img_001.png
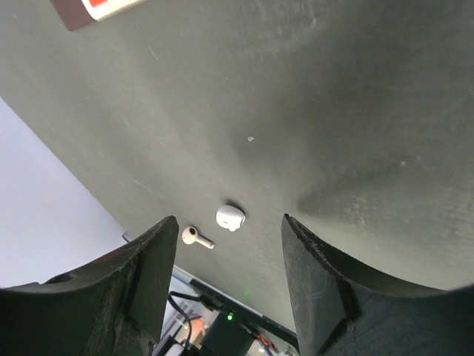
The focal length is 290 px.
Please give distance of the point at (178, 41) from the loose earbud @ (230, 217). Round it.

0.11 m

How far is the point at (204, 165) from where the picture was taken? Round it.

0.18 m

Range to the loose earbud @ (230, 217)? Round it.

0.19 m

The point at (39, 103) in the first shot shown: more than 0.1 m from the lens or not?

yes

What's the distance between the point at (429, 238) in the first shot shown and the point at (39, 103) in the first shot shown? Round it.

0.34 m

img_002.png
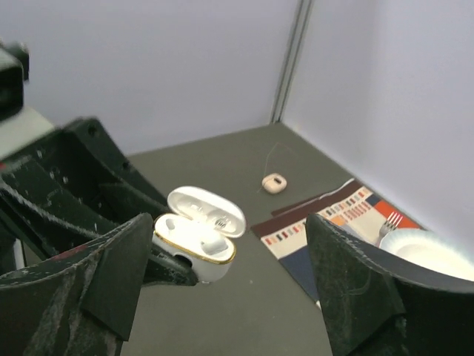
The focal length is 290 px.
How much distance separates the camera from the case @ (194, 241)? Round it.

0.17 m

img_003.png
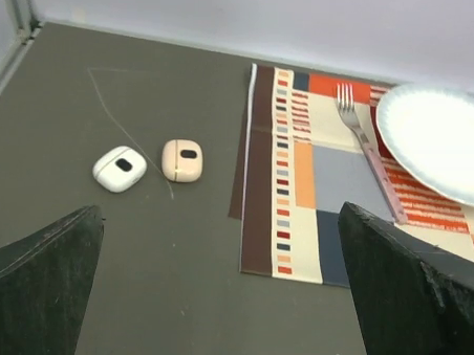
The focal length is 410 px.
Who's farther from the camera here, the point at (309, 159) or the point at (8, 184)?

the point at (309, 159)

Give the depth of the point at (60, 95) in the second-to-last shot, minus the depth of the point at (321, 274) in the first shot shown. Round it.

0.48 m

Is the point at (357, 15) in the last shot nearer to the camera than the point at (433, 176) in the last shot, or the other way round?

the point at (433, 176) in the last shot

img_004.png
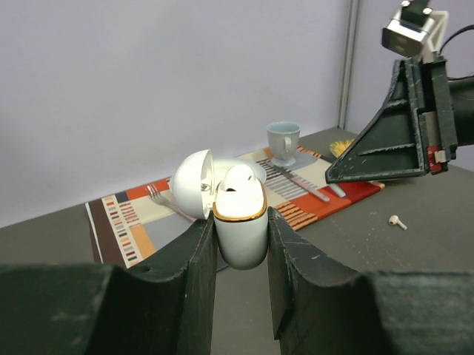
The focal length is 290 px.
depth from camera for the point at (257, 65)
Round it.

0.78 m

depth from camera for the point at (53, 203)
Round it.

0.64 m

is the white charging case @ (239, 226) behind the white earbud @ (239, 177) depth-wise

no

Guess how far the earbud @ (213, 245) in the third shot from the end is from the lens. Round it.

0.17 m

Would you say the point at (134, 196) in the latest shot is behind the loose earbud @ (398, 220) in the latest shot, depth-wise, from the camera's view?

yes

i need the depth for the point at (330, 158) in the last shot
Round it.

0.78 m

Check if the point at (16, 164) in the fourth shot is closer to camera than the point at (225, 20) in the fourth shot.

yes

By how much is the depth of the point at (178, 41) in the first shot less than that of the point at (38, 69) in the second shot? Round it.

0.40 m

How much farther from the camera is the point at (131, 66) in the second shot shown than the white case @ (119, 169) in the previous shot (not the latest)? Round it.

0.18 m

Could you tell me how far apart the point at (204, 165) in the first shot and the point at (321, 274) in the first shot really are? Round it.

0.11 m

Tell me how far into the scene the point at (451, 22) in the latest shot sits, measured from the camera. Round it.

0.67 m

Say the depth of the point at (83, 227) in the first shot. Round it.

0.53 m

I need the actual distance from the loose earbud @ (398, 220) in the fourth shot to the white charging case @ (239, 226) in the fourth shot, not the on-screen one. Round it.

0.50 m

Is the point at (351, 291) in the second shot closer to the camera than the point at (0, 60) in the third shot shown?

yes

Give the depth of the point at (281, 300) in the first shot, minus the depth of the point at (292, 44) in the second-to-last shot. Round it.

-0.36 m

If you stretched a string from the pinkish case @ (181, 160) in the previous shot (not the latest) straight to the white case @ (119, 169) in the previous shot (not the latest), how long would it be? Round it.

0.07 m

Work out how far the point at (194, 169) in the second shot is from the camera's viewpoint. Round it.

0.67 m

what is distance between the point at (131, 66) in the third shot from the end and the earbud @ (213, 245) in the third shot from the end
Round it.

0.56 m

